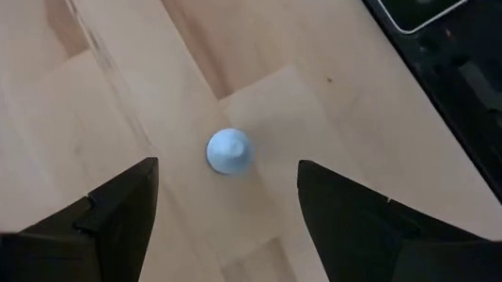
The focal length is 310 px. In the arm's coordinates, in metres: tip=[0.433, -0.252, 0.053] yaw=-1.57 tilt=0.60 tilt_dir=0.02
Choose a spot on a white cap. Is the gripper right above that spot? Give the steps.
White cap: pixel (229, 149)
Going straight down, the gripper lands at: (229, 181)
Error right in the image ~ -0.002 m
Error up in the image ~ 0.008 m
Image right, in the arm's axes = (cos(yaw), sin(yaw)) = (cos(-1.57), sin(-1.57)) = (0.001, -1.000)
Image up, in the arm's axes = (-sin(yaw), cos(yaw)) = (1.000, 0.001)
Move = error right * image right + error up * image up = -0.002 * (0.001, -1.000) + 0.008 * (1.000, 0.001) = (0.008, 0.002) m
Goal = tip + move = (0.433, -0.252) + (0.008, 0.002) = (0.441, -0.250) m
Distance to move = sqrt(0.008**2 + 0.002**2) = 0.008 m
Lined up (within 0.02 m)? 0.008 < 0.02, so yes
